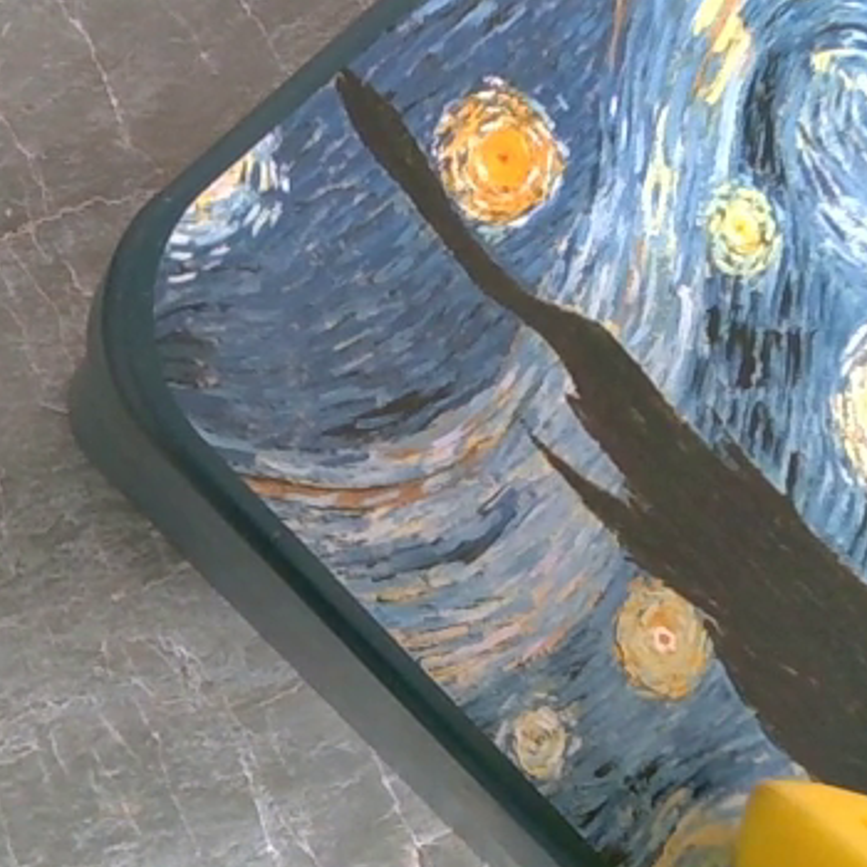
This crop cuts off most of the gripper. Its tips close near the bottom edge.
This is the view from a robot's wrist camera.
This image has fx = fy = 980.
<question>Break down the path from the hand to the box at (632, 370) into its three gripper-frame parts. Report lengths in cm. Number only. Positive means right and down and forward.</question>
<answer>[+3.0, -4.1, +1.8]</answer>
